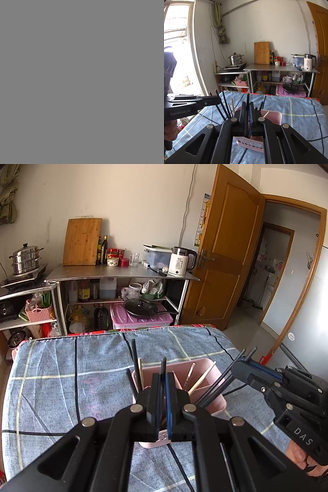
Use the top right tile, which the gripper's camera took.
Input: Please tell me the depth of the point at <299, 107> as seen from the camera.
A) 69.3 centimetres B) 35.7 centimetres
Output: B
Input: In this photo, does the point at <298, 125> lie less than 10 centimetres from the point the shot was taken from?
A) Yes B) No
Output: B
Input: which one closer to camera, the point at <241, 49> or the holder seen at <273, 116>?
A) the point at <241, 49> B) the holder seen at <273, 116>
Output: B
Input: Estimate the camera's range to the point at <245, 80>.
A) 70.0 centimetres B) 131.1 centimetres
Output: B
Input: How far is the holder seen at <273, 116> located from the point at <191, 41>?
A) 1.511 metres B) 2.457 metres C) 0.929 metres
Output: A
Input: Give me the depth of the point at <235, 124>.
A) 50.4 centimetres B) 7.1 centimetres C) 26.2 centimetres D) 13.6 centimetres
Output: B
